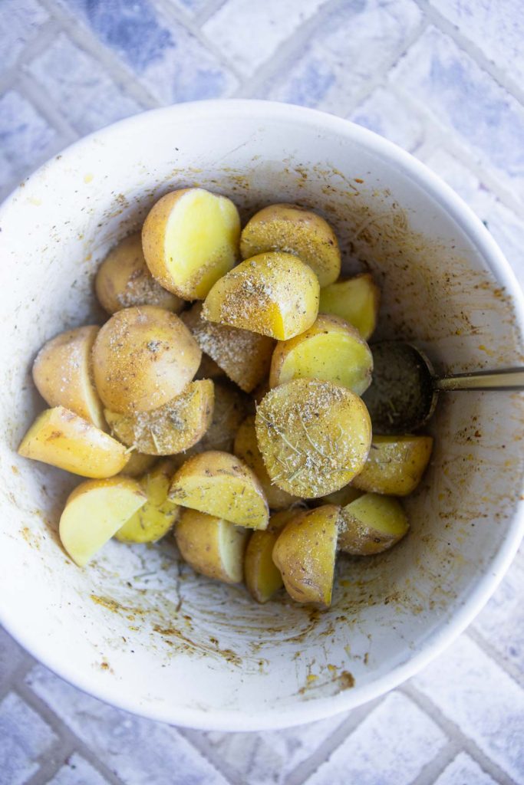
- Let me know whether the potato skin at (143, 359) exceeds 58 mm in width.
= No
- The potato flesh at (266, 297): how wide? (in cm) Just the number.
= 4.3
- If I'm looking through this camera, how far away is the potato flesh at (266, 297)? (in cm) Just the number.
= 35.1
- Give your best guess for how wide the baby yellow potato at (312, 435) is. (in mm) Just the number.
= 43
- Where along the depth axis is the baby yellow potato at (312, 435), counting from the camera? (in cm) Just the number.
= 35.6
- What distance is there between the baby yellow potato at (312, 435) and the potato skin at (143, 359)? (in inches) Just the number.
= 2.8
